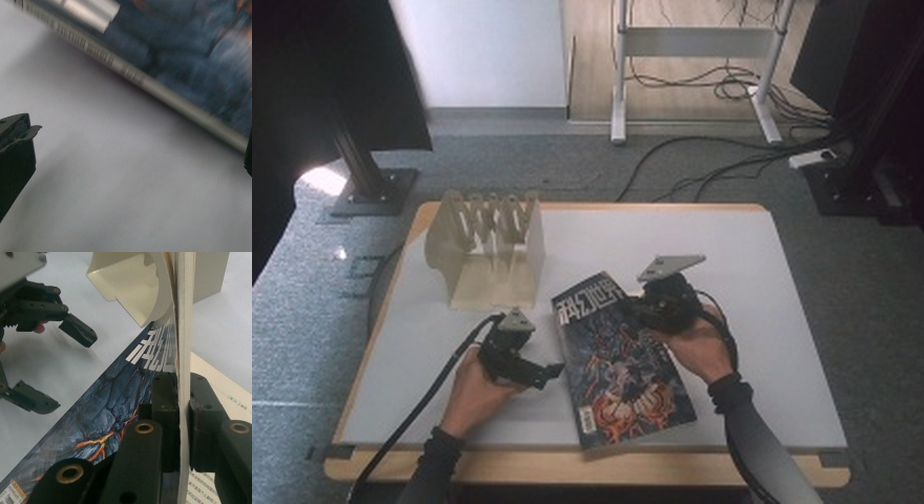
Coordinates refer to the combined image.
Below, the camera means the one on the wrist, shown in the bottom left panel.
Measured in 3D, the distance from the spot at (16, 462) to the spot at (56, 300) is 170 mm.
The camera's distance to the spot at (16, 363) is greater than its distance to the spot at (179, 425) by 221 mm.
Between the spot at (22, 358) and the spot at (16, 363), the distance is 10 mm.
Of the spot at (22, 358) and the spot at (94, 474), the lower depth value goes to the spot at (94, 474).
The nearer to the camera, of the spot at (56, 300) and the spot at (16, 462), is the spot at (16, 462).
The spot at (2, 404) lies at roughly 269 mm from the camera.
